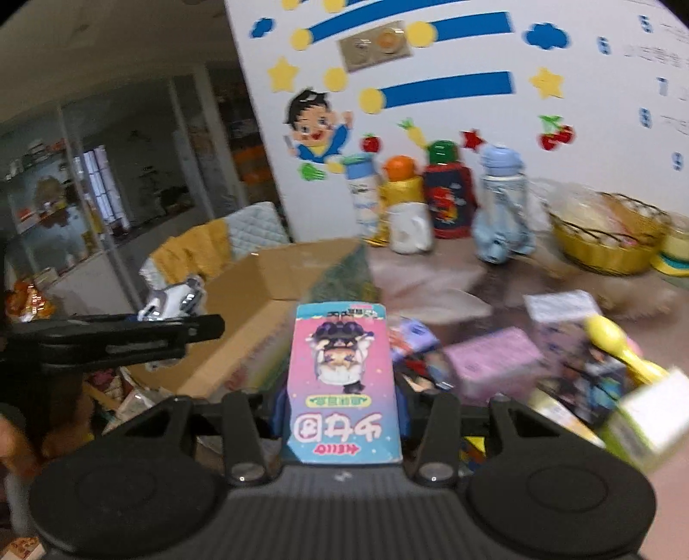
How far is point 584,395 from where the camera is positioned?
0.193m

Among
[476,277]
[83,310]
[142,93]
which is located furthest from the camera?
[142,93]

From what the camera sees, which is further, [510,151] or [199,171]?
[199,171]

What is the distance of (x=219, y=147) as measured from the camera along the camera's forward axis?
8.656 feet

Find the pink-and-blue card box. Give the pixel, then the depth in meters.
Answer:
(342,384), 0.110 meters

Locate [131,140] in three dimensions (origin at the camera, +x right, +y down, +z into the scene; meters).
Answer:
(-2.859, -2.157, 3.186)

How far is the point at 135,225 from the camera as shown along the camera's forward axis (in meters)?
3.557

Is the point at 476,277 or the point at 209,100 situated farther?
the point at 209,100

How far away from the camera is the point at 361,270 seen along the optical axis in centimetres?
42.0

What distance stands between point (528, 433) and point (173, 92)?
11.054 ft

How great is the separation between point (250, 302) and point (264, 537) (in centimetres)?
51.4

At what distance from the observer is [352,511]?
1.79 inches

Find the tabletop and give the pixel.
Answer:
[430,276]

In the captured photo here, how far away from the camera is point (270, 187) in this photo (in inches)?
113.92

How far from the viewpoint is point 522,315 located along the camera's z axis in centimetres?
37.0

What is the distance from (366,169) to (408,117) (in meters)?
0.159

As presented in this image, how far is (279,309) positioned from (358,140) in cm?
46.9

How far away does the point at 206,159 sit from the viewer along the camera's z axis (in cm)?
276.5

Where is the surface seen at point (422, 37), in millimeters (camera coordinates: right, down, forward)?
(165, -556, 488)
